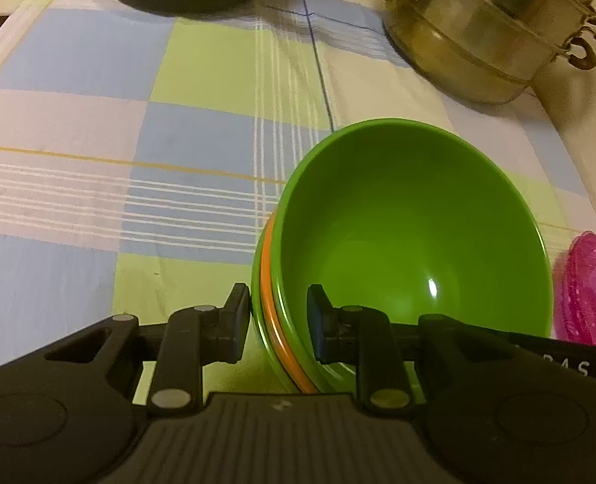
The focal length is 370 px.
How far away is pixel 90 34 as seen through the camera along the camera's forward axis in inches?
12.22

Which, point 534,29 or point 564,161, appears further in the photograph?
point 564,161

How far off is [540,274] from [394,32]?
40.6 cm

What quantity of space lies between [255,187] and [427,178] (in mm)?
145

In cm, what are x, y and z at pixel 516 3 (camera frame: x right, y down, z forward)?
(25.4, -25.9, 30.5)

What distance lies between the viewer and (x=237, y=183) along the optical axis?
292mm

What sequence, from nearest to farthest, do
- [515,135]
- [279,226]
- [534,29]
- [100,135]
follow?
[279,226] → [100,135] → [534,29] → [515,135]

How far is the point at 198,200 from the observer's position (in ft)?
0.900

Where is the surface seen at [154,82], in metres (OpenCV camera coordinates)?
(-0.134, -0.147, 0.309)

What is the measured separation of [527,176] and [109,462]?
1.713 feet

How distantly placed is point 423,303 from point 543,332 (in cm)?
7.8

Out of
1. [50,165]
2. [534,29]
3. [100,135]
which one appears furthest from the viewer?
[534,29]

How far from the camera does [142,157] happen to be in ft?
0.899

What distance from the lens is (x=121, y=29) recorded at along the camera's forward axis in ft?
1.071

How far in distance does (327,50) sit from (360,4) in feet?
0.574

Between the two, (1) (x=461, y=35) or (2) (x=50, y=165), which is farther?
(1) (x=461, y=35)

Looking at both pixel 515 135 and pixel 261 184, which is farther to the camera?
pixel 515 135

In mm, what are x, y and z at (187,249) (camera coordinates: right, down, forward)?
(-77, 6, 256)

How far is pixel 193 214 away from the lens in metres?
0.268

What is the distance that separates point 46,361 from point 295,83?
14.21 inches

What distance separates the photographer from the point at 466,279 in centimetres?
20.4

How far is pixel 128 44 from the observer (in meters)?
0.320

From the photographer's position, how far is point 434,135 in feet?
0.581
